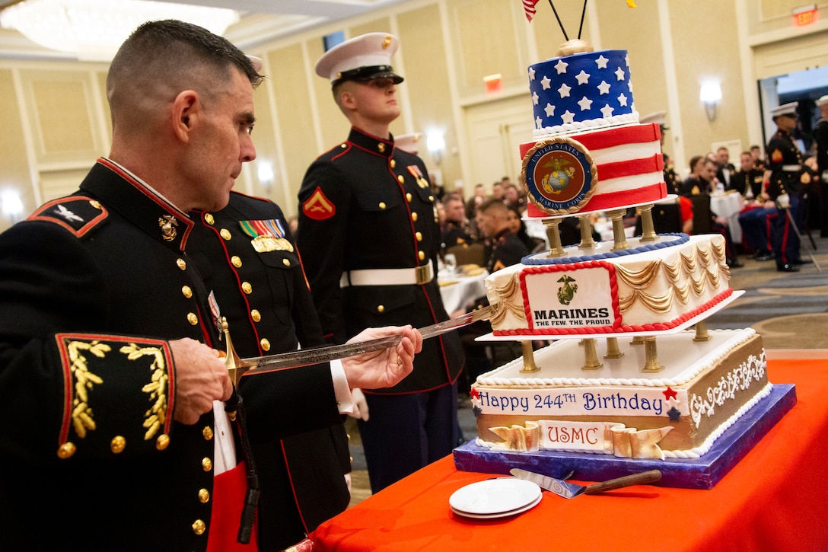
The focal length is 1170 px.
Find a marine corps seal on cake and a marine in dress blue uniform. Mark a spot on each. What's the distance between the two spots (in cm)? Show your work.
Marine corps seal on cake: pixel (558, 175), depth ≈ 263.4 cm
Marine in dress blue uniform: pixel (380, 269), depth ≈ 356.5 cm
Offset in the image plane ≈ 47.7 cm
Depth offset = 356.5 − 263.4 = 93.1 cm
Straight-line distance = √(offset in the image plane² + depth offset²) = √(47.7² + 93.1²) = 104.6 cm
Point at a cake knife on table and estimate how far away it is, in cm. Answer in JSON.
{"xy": [582, 489], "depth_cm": 238.9}
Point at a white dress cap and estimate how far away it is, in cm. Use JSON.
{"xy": [360, 59], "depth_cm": 363.6}
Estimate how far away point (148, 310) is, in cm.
211.1
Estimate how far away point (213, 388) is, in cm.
200.3
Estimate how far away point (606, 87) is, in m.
2.622
